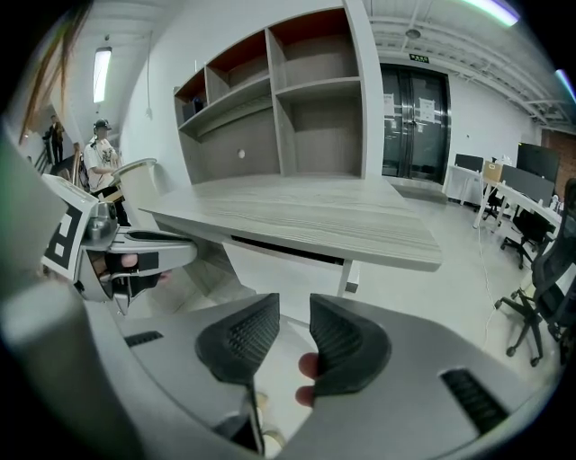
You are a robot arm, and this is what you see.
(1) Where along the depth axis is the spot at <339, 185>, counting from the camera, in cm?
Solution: 29.0
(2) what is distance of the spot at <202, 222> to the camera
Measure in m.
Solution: 0.187
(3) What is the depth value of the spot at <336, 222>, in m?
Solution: 0.149
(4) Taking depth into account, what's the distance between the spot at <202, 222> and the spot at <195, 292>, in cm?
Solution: 97.9
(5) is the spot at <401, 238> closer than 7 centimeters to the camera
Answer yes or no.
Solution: No.
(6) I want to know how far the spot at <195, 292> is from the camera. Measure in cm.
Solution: 82.7
